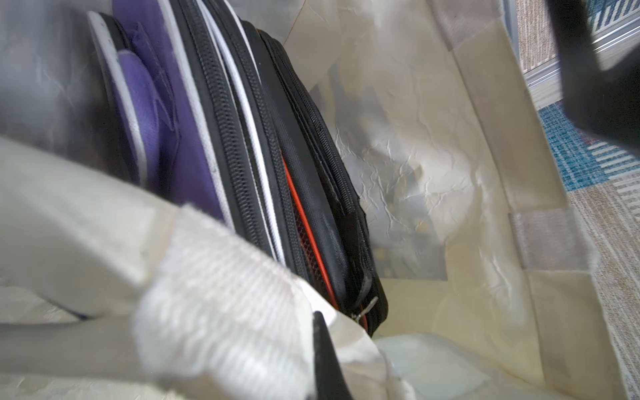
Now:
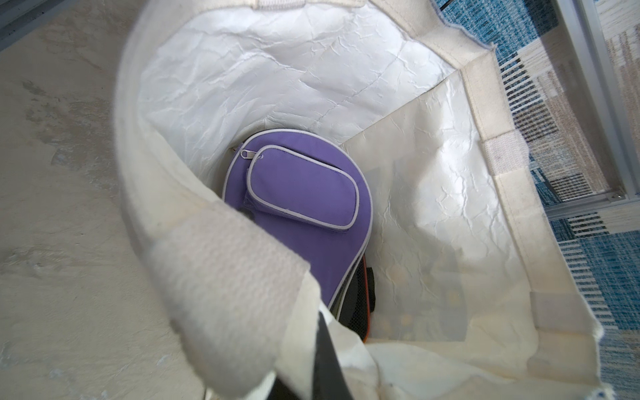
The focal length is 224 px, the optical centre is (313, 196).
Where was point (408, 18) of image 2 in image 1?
out of view
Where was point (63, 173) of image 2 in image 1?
out of view
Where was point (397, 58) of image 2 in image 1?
out of view
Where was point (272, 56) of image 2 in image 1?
out of view
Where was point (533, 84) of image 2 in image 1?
out of view
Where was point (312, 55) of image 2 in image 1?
out of view
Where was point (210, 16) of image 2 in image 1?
out of view
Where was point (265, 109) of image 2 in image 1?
out of view
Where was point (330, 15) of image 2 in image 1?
out of view
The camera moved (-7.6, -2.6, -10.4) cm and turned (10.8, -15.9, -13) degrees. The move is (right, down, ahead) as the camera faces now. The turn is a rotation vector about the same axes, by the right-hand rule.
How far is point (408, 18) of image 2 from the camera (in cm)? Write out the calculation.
Match in image 1: out of view, so can't triangulate
Depth by eye: about 17.9 cm
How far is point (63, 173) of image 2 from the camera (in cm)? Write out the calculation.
Match in image 1: out of view, so can't triangulate
Depth by eye: about 22.5 cm
